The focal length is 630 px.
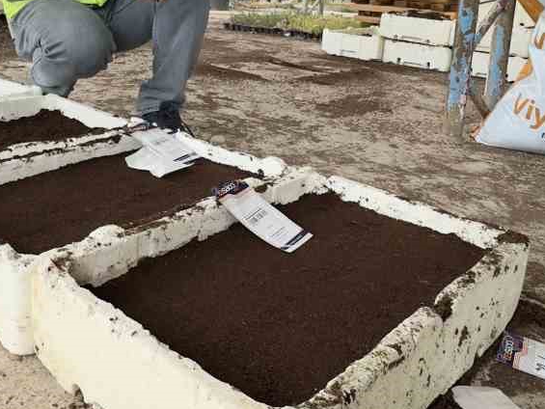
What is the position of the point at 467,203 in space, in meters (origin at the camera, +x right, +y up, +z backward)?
(0.63, 0.02, -2.17)

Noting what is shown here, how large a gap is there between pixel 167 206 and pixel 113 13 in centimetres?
115

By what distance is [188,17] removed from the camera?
7.23 ft

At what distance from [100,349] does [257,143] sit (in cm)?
170

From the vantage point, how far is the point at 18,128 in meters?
1.94

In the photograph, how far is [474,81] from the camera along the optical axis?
4.51 meters

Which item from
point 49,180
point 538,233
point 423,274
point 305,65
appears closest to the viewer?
point 423,274

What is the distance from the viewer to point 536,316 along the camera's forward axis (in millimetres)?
1525

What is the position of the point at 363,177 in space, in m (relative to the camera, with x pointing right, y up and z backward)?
(0.32, 0.11, -2.32)

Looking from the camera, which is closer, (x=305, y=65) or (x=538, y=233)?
(x=538, y=233)

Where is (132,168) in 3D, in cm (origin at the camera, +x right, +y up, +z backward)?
(-39, 10, -169)

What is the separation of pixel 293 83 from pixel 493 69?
48.8 inches

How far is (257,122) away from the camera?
2.96 metres

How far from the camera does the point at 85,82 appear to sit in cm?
344

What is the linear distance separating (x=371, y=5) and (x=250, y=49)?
1.23 metres

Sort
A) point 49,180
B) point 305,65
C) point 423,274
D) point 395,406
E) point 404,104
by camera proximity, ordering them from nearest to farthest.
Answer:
1. point 395,406
2. point 423,274
3. point 49,180
4. point 404,104
5. point 305,65

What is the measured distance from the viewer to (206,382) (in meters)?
0.87

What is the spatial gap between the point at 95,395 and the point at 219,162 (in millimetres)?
849

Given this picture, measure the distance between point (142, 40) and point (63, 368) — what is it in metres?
1.55

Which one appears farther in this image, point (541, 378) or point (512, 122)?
point (512, 122)

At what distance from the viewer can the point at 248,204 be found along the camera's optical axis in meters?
1.43

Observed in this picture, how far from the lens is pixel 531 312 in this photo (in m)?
1.54

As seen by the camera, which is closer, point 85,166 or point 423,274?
point 423,274
